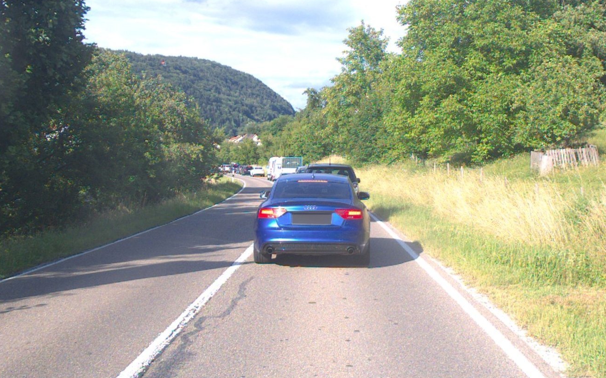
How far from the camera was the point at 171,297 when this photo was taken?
339 inches

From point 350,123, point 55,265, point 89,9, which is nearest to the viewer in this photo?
point 55,265

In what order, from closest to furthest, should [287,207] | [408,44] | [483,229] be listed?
[287,207] < [483,229] < [408,44]

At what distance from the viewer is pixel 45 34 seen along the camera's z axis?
12.8 meters

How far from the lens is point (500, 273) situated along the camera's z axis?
10209 mm

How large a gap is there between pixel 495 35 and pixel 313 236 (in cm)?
3005

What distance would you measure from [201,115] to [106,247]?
34.0m

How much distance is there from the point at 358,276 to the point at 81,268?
13.6ft

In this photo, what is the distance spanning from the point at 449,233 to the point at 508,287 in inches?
233

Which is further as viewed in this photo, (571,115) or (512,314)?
(571,115)

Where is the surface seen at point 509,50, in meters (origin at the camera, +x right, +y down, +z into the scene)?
(11.98, -7.64, 42.65)

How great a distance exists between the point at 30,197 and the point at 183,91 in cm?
2361

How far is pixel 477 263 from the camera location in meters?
11.0

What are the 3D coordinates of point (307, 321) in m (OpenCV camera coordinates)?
(0.05, 1.25, 7.45)

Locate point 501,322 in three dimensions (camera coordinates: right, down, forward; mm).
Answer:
(1971, 1260, 7398)

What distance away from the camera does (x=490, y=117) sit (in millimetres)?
37128

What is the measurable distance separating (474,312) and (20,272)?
265 inches

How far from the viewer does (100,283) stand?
31.6ft

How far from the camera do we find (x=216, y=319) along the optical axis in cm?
751

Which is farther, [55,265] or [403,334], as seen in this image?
[55,265]

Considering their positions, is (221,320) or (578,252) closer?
(221,320)

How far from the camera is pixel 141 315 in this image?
7618mm

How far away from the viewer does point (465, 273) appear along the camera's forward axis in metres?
10.8
